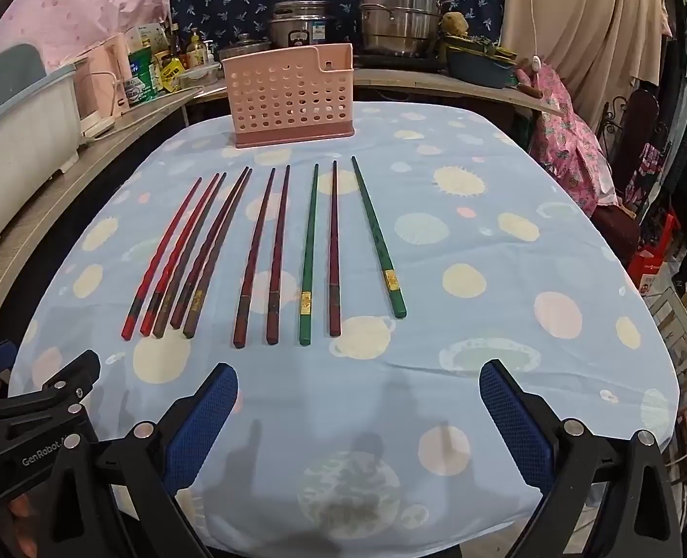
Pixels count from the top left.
### In terms of distance to the camera, which is greater: the surface at x=299, y=95 or the surface at x=237, y=239? Tell me briefly.
Probably the surface at x=299, y=95.

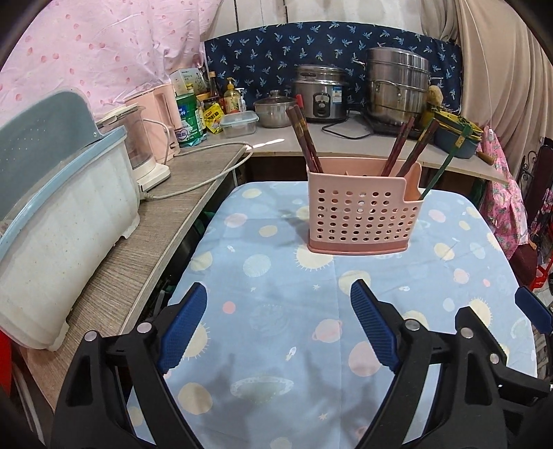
### In terms of distance to the camera, which is greater: the surface at x=194, y=55 or the surface at x=427, y=218? Tell me briefly.
Probably the surface at x=194, y=55.

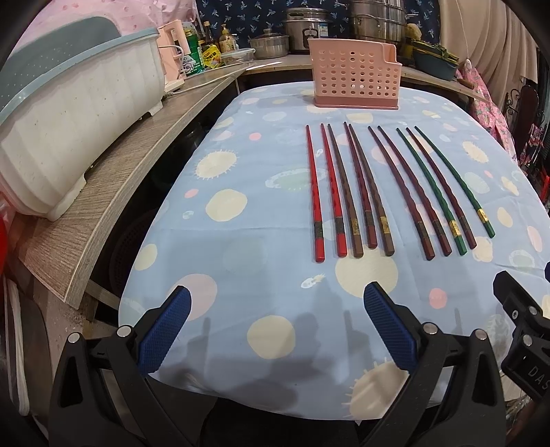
### In terms of distance to the camera, which is greater: the surface at x=286, y=321 or the surface at x=118, y=262? Tell me briefly.
Probably the surface at x=118, y=262.

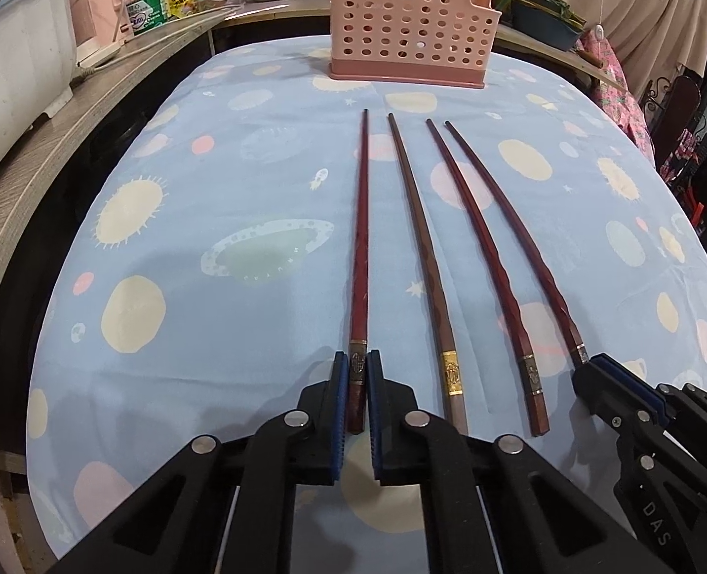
### In terms of distance to the camera, which is greater: the surface at x=377, y=229 or the surface at x=611, y=370? Tell me briefly.
Probably the surface at x=377, y=229.

